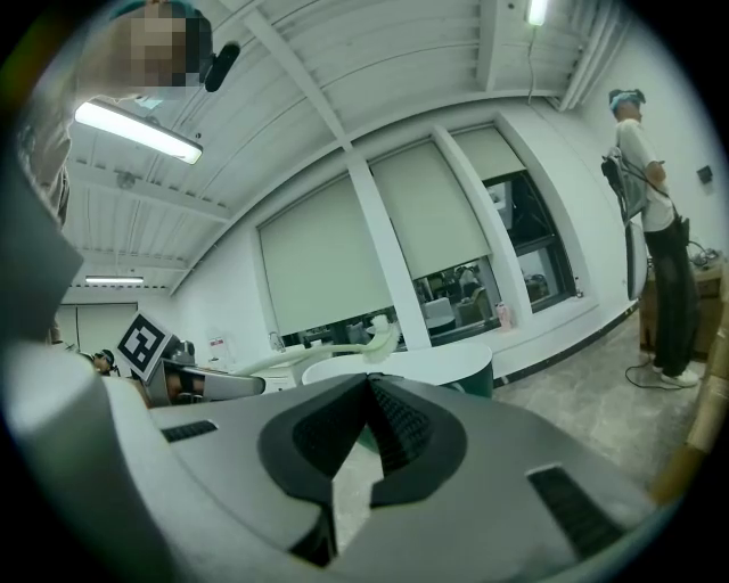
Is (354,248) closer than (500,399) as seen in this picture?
No

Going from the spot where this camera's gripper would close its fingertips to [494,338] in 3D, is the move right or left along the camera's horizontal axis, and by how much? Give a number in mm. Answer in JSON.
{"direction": "right", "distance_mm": 1101}

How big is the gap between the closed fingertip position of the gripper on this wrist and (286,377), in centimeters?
145.8

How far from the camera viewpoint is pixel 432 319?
5.628 ft

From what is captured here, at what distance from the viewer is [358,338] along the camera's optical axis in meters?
2.00

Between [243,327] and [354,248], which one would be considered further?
[243,327]

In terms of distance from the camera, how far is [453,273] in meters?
1.64

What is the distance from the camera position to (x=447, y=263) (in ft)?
4.85

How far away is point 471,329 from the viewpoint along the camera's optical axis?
1.56 meters

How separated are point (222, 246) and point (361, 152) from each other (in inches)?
100.45

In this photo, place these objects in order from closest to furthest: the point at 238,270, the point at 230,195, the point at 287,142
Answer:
the point at 287,142 < the point at 230,195 < the point at 238,270

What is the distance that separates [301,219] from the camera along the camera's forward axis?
1.98 metres

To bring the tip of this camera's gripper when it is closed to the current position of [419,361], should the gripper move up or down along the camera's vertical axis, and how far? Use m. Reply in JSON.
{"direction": "down", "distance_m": 0.525}

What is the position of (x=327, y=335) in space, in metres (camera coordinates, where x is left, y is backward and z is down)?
(0.447, -1.937, 0.521)

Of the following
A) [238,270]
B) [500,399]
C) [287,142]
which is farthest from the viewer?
[238,270]

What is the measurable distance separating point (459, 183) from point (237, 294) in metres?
3.07

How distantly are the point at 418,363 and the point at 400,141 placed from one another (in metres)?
2.23

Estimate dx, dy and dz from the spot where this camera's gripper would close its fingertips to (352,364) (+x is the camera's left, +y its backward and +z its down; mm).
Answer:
(110, -1324, 598)

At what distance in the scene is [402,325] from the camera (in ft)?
4.78

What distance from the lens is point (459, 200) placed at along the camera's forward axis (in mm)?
1431

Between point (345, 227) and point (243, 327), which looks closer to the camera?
point (345, 227)

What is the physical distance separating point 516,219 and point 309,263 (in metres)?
2.34

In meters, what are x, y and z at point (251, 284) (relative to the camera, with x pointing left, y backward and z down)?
(1.521, -2.036, -0.085)

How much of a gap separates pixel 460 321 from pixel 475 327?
16.3 cm

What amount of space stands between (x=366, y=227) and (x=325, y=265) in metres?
0.61

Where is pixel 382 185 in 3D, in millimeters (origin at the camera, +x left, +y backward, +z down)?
(-173, -1670, -1130)

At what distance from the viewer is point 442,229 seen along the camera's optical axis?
1.49 metres
